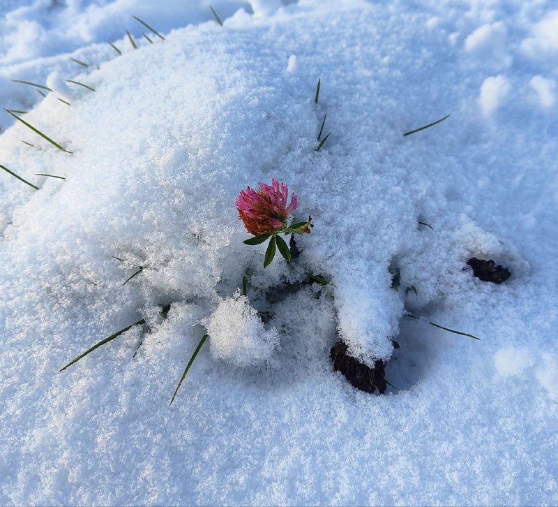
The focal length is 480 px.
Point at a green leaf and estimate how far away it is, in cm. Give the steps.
Pixel: (102, 343)
Endpoints: (58, 371), (143, 319)
Apparent size = √((143 − 58)² + (371 − 319)²) = 100 px
Real size ≈ 4.5 cm
Depth = focal length × real size ÷ apparent size = 480 × 4.5 ÷ 100 = 21.6 cm
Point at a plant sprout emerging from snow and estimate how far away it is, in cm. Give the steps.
Pixel: (270, 217)
Endpoints: (259, 184), (289, 262)
Apparent size = √((289 − 259)² + (262 − 184)²) = 84 px
Real size ≈ 3.5 cm
Depth = focal length × real size ÷ apparent size = 480 × 3.5 ÷ 84 = 20.0 cm
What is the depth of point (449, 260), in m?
0.258
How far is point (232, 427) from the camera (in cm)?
20.8
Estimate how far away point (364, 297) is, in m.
0.231
